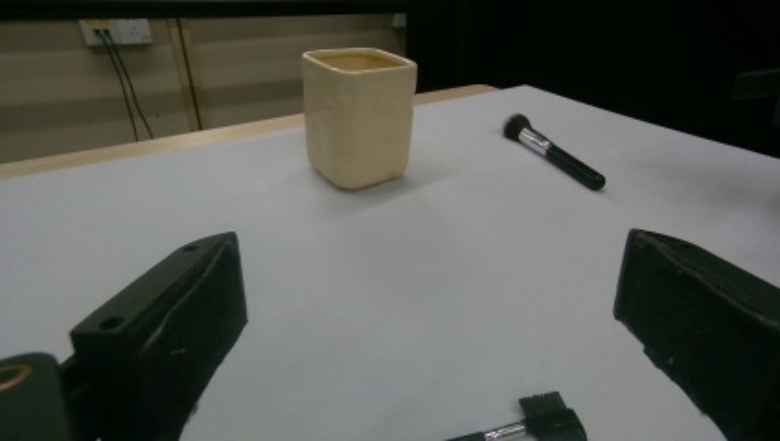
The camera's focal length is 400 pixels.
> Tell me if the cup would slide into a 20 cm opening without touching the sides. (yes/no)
yes
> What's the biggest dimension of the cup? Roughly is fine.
about 14 cm
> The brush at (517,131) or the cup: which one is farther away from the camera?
the brush
